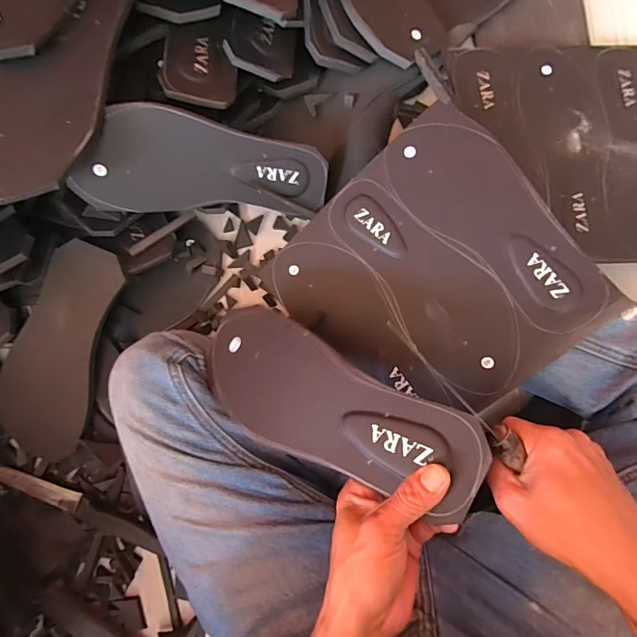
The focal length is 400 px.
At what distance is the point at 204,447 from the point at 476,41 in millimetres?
575

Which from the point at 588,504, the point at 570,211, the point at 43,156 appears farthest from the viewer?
the point at 570,211

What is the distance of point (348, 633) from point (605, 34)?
71.1cm

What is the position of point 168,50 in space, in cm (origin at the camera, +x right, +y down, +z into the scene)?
(-15.3, -27.4, 40.8)

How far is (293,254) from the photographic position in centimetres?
44.6

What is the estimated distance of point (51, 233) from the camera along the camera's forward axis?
448 mm

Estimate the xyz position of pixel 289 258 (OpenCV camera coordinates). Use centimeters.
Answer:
(-3.2, -6.7, 44.7)

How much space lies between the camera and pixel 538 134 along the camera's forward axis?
0.449m

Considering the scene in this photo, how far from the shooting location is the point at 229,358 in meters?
0.376

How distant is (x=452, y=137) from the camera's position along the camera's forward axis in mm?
395

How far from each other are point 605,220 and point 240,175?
1.319 ft

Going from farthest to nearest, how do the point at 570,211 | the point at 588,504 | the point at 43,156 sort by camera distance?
the point at 570,211
the point at 43,156
the point at 588,504

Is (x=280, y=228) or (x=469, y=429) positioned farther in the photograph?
(x=280, y=228)

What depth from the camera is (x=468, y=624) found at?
32.9 cm

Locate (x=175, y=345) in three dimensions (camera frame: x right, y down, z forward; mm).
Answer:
(-137, 26, 382)

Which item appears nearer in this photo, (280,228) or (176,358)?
(176,358)

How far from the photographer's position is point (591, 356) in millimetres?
358

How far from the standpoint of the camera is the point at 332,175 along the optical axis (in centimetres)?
46.5

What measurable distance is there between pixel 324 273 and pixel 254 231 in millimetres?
120

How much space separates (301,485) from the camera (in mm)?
369

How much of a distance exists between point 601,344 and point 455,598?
254mm

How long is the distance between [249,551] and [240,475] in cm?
6.7

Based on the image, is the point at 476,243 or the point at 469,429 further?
the point at 476,243
